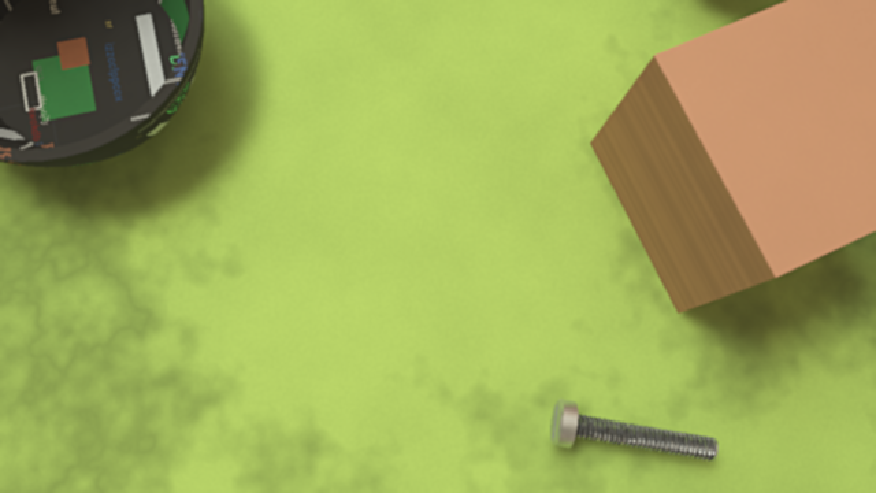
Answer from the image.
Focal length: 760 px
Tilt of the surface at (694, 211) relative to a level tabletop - 90°
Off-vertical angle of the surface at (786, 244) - 90°
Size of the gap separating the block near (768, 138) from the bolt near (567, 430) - 2.9 cm
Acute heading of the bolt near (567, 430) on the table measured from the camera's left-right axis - 10°
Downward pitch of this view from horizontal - 77°
